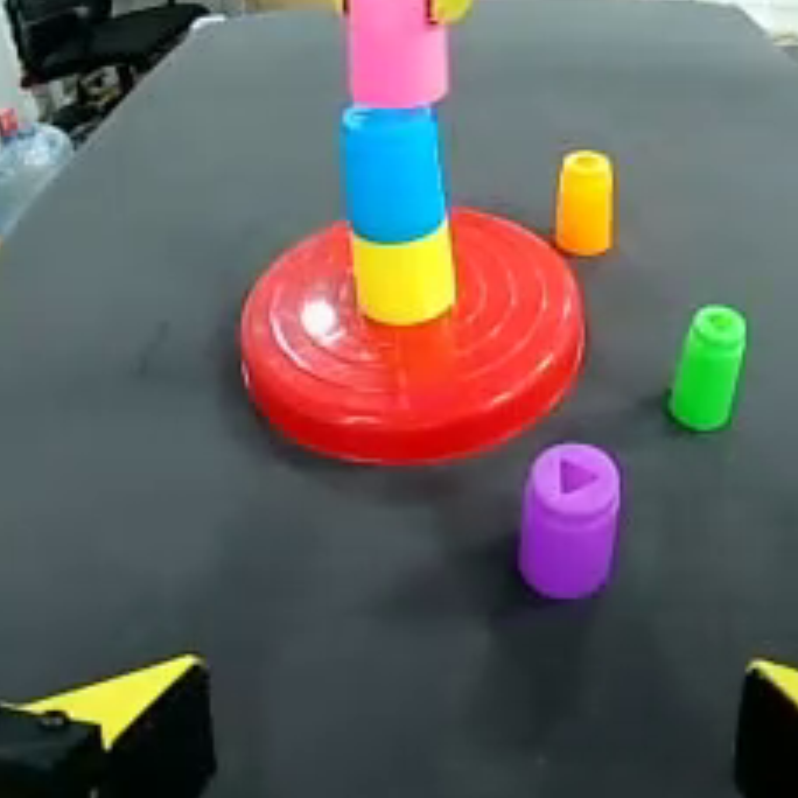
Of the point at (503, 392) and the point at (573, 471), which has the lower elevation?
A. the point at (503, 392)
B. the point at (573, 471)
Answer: A
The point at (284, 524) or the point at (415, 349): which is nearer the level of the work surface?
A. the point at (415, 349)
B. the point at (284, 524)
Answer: B
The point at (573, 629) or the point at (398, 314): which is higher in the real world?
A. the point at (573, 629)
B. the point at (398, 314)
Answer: B
